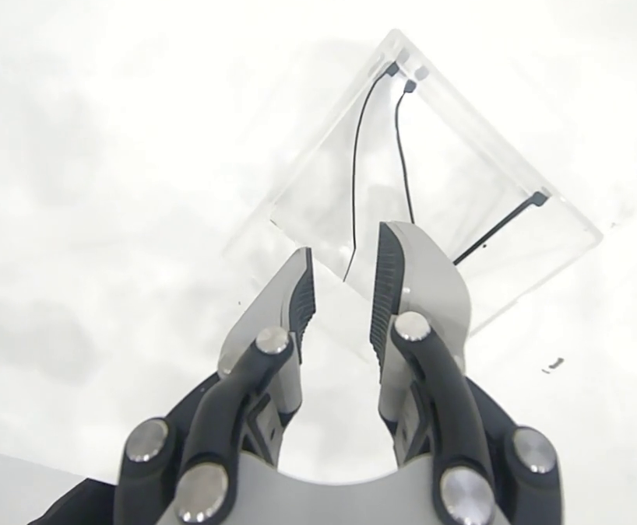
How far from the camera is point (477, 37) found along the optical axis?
0.394 ft

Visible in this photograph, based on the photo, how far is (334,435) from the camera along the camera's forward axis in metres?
0.224

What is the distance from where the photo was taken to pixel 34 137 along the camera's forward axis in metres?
0.165

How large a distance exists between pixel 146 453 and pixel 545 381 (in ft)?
0.629

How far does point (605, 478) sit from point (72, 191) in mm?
336

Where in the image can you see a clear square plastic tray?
[478, 166]

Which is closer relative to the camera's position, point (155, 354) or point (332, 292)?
point (332, 292)

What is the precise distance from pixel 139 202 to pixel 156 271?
0.037 m

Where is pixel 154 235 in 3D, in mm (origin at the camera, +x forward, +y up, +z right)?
(179, 14, -82)

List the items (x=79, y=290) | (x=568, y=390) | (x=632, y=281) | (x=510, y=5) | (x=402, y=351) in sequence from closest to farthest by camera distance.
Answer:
(x=402, y=351) → (x=510, y=5) → (x=632, y=281) → (x=568, y=390) → (x=79, y=290)

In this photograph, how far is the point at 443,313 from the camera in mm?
88

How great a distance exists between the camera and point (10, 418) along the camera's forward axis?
26.1 cm

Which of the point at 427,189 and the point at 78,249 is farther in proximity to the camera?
the point at 78,249

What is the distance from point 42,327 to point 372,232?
8.03 inches

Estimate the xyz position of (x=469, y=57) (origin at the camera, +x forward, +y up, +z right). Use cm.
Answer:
(12.3, 7.7, 5.7)

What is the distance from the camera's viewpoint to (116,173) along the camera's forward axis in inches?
6.57

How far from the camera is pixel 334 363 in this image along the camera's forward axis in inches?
7.78

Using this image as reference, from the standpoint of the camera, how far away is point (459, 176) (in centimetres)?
14.2
